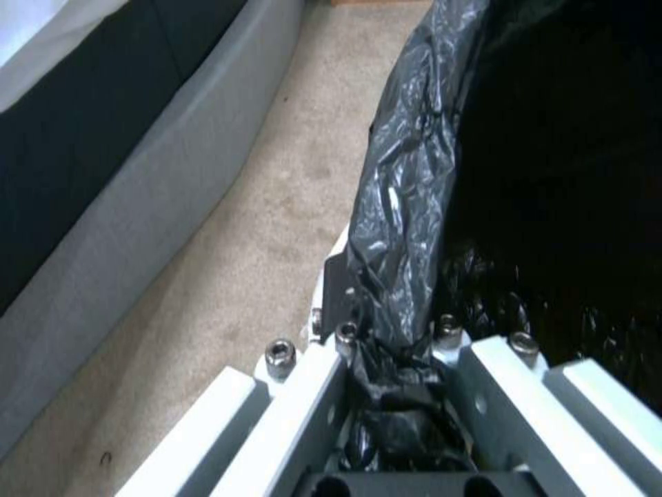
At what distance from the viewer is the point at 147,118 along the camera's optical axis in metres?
0.512

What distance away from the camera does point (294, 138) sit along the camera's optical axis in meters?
0.803

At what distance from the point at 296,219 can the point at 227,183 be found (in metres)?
0.171

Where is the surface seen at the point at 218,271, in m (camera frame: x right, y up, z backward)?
(-0.206, -0.025, -0.632)

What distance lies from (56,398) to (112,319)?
117mm

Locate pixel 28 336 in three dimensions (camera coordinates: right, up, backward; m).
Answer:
(-0.411, -0.084, -0.459)

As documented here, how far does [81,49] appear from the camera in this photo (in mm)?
385

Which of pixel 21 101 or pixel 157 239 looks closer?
pixel 21 101

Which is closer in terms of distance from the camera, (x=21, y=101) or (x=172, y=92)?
(x=21, y=101)

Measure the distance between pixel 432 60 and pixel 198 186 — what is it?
0.608 metres

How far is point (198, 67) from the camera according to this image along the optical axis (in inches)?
23.66

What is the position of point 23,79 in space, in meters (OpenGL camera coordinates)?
(-0.302, 0.129, -0.330)

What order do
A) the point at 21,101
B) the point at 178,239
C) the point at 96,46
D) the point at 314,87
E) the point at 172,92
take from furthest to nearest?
the point at 314,87
the point at 178,239
the point at 172,92
the point at 96,46
the point at 21,101

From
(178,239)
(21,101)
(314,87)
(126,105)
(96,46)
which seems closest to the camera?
(21,101)

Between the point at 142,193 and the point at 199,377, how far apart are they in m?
0.237

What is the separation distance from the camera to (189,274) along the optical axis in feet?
2.087

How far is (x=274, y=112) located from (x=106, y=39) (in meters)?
0.476

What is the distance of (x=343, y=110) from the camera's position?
0.833 m

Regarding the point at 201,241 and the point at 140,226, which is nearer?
the point at 140,226

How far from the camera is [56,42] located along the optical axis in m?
0.351

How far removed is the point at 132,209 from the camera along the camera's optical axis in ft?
1.738

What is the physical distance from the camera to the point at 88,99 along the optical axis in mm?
411

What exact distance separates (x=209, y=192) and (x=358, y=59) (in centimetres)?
51.8
